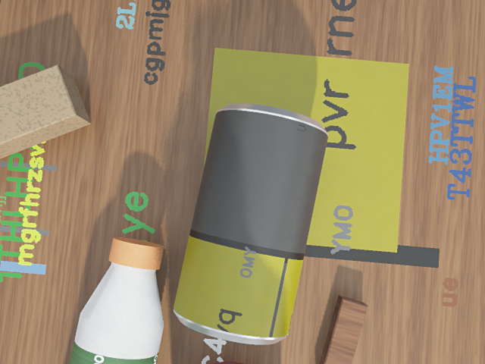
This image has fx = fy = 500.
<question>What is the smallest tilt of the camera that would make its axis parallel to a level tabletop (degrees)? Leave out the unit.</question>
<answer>86</answer>
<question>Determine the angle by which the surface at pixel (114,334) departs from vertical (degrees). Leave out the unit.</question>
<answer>86</answer>
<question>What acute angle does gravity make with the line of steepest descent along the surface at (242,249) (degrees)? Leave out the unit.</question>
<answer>87</answer>
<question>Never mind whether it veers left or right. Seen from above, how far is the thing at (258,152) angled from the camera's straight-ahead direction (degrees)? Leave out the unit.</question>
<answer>13</answer>
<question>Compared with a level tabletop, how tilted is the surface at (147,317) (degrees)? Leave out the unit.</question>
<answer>52</answer>
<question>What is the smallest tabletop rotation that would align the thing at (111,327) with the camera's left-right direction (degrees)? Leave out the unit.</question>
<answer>79</answer>
